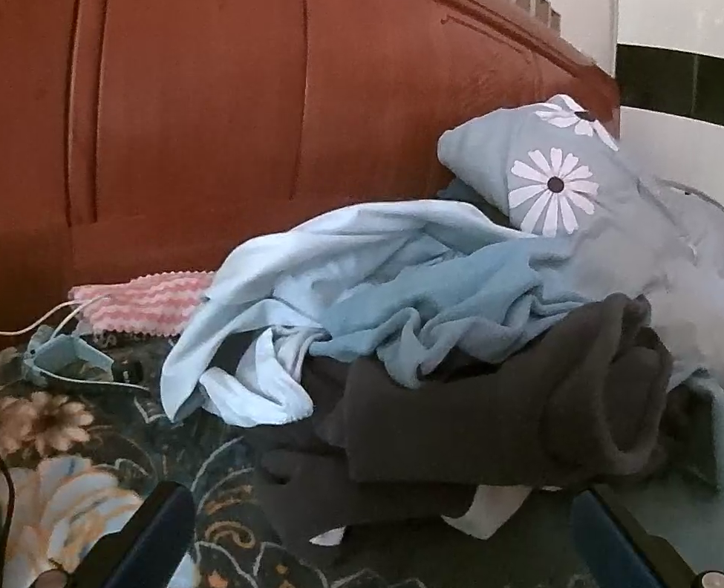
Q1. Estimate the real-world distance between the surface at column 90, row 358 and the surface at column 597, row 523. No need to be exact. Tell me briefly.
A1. Roughly 35 cm.

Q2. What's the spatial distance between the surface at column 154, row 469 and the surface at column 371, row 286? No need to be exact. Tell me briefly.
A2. approx 17 cm

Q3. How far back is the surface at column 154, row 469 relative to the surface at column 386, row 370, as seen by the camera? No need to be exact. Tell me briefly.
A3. About 3 cm further away.

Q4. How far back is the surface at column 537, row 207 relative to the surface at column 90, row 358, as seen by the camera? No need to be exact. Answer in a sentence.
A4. It's 20 cm farther away.

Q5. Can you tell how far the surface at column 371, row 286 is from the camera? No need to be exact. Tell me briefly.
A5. Estimated at 25 cm.

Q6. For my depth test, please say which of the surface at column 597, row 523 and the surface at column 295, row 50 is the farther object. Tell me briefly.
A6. Looks like the surface at column 295, row 50.

